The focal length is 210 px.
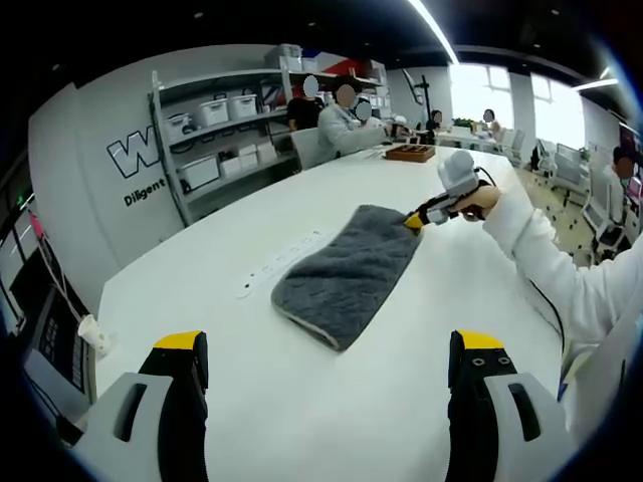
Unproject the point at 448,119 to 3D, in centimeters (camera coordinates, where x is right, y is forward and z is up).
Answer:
(343.4, 447.4, 337.0)

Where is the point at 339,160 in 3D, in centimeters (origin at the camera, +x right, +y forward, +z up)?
(9.5, 139.5, 55.9)

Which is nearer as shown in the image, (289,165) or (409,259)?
(409,259)

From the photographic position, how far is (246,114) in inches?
71.16

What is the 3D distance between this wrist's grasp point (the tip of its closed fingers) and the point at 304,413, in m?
0.169

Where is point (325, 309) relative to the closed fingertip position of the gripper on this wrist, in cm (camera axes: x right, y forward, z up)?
(0.2, 17.9, -5.1)

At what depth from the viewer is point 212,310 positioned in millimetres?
360

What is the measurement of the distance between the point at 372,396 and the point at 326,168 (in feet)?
3.876

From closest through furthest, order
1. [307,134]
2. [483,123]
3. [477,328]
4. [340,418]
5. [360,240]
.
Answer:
[340,418] < [477,328] < [360,240] < [307,134] < [483,123]

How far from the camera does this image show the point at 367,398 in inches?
7.78

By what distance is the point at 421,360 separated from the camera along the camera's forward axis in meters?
0.223

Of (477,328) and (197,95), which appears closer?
(477,328)

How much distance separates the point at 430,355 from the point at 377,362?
0.073 meters

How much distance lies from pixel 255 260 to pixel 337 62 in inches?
186.76

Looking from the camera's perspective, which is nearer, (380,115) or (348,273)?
(348,273)

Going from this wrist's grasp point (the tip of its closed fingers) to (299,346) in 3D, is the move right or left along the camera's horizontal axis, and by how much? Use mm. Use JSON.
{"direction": "left", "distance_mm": 34}

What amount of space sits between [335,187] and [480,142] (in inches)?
112.57

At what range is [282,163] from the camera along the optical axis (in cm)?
300.4

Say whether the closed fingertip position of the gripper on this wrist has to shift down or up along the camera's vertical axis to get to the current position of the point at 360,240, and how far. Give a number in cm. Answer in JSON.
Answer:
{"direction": "up", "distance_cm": 5.1}

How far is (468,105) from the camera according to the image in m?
3.839

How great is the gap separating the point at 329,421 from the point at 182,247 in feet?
2.329

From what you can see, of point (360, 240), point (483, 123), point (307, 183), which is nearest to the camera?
point (360, 240)

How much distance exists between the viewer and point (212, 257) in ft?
1.755

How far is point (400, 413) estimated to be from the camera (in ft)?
0.559

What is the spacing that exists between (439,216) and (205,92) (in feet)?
9.272

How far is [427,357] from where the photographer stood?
0.225 metres

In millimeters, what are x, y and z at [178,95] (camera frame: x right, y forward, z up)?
(-1572, 1449, 1551)
